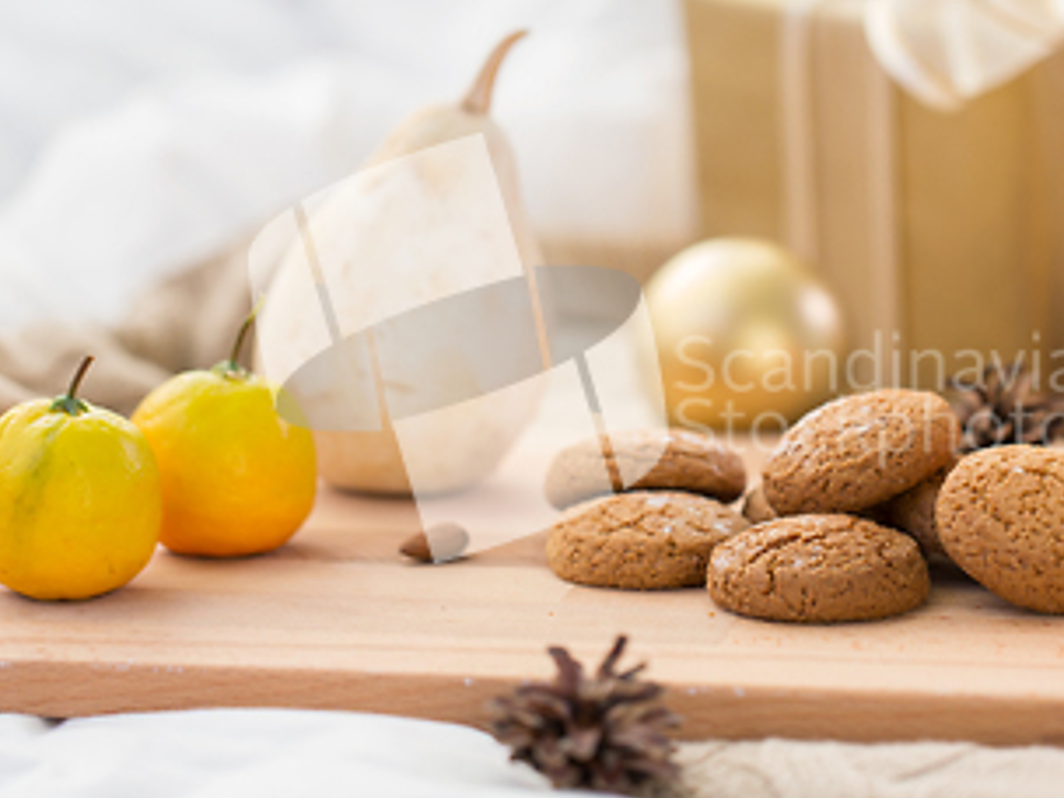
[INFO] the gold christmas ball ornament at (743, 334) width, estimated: 5.9 centimeters
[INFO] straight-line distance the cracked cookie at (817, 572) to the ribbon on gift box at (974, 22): 23.6 centimeters
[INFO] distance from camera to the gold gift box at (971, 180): 72.7 centimeters
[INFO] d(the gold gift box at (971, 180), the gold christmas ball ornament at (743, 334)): 8.1 centimeters
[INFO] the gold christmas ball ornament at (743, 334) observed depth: 72.0 centimeters
